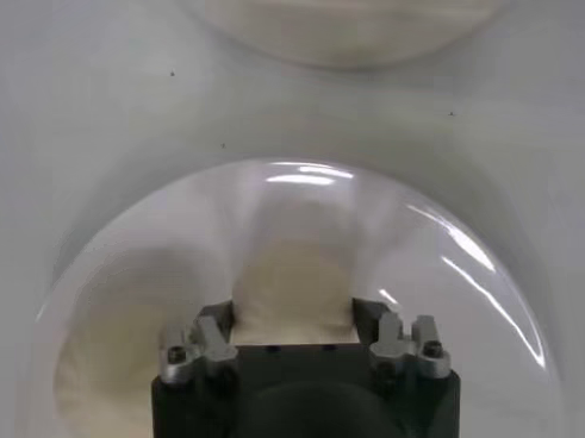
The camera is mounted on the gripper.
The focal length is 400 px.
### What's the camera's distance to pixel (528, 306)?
About 24.5 cm.

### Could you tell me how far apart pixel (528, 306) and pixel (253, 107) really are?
Close to 21.7 cm.

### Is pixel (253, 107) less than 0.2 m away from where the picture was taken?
No

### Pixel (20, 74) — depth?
Depth: 26.5 cm.

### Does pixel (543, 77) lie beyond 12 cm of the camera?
Yes

